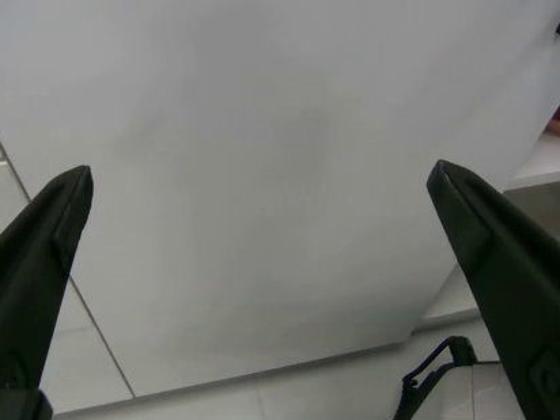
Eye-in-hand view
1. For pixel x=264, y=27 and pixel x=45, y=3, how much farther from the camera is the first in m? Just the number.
0.037
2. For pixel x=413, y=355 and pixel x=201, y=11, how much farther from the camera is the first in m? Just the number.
0.565
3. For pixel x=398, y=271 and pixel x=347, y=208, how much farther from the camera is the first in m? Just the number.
0.110
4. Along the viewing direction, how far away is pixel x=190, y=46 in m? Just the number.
0.192
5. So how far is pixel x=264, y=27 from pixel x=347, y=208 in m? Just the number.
0.163
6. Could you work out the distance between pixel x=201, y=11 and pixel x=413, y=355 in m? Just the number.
0.696
